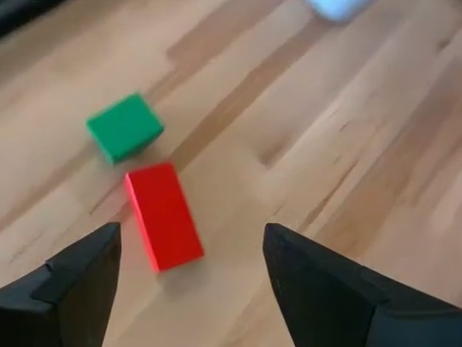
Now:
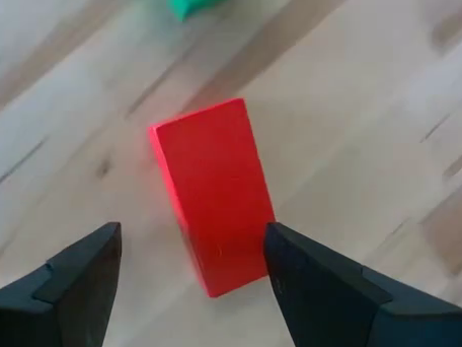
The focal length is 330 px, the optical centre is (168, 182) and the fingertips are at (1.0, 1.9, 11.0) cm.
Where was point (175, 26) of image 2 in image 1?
[111, 169]
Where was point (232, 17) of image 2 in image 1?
[141, 162]
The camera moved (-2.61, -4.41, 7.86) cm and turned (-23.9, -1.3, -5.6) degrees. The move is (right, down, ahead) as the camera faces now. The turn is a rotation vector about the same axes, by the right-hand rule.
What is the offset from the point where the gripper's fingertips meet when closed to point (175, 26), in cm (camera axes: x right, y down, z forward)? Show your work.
Match in image 1: (111, 169)
Lens distortion: small
Corrected for the turn = (111, 169) rotated by (23.9, 1.3, 5.6) degrees = (122, 14)
Disparity in x = 122 - 175 = -53 px
Pixels from centre = 122 - 168 = -46 px
Depth = (focal length × move right - pixels from centre × move ahead) / disparity = (330 × (-2.61) - (-46) × 7.86) / (-53) = (-861.3 - (-361.56)) / (-53) = -499.74 / (-53) = 9.4 cm
Right of the camera = (x - centre x) × depth / focal length = (175 - 168) × 9.4 / 330 = 0.2 cm
Down from the camera = (y - centre y) × depth / focal length = (26 - 182) × 9.4 / 330 = -4.4 cm
Offset = (right, down, depth) - fingertips = (0.2, -4.4, 9.4) - (1.0, 1.9, 11.0) = (-0.8, -6.3, -1.6) cm
Between the fingers? no
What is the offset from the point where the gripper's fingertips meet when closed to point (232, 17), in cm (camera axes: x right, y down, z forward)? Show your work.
Match in image 1: (141, 162)
Lens distortion: small
Corrected for the turn = (141, 162) rotated by (23.9, 1.3, 5.6) degrees = (155, 9)
Disparity in x = 155 - 232 = -77 px
Pixels from centre = 155 - 168 = -13 px
Depth = (focal length × move right - pixels from centre × move ahead) / disparity = (330 × (-2.61) - (-13) × 7.86) / (-77) = (-861.3 - (-102.18)) / (-77) = -759.12 / (-77) = 9.9 cm
Right of the camera = (x - centre x) × depth / focal length = (232 - 168) × 9.9 / 330 = 1.9 cm
Down from the camera = (y - centre y) × depth / focal length = (17 - 182) × 9.9 / 330 = -5.0 cm
Offset = (right, down, depth) - fingertips = (1.9, -5.0, 9.9) - (1.0, 1.9, 11.0) = (0.9, -6.9, -1.1) cm
Between the fingers? no
